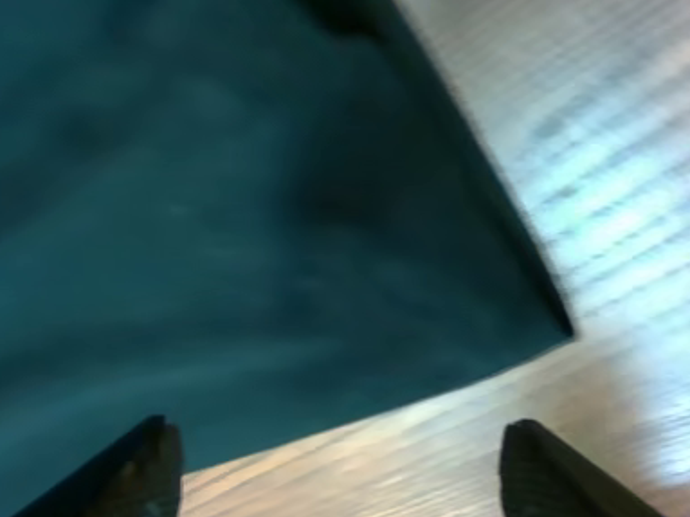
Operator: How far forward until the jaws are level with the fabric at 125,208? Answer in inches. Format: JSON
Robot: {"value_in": 3.8}
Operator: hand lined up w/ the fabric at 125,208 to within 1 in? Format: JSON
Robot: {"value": false}
